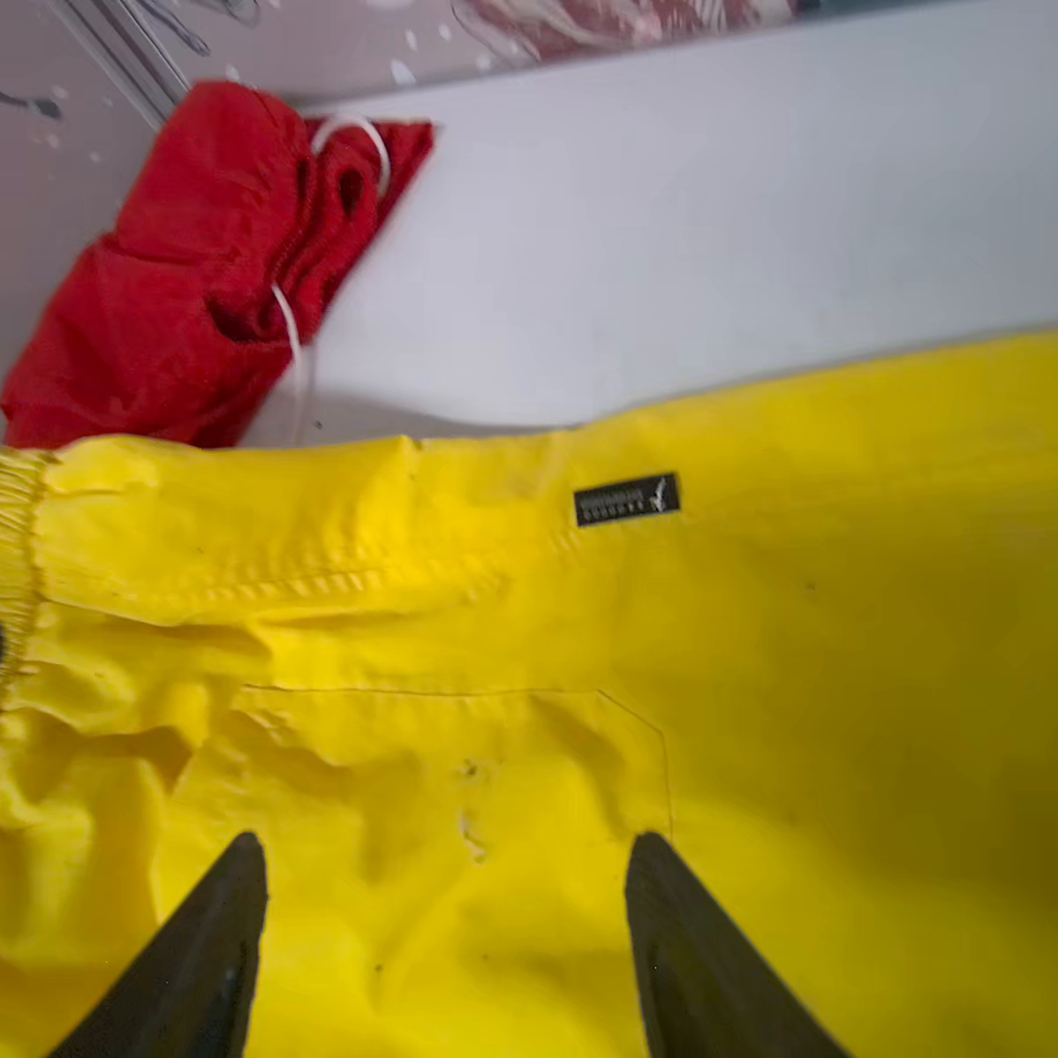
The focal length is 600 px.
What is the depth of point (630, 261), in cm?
29.5
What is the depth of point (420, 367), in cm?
32.7
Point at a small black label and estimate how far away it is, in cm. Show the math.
Pixel: (626, 500)
Edge pixels: (575, 509), (678, 491)
Apparent size = sqrt((678 - 575)**2 + (509 - 491)**2) = 105 px
Actual size ~ 3.9 cm
Depth = focal length * actual size / apparent size = 600 * 3.9 / 105 = 22.3 cm
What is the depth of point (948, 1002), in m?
0.151
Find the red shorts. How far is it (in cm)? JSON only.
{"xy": [192, 285], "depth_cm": 37.4}
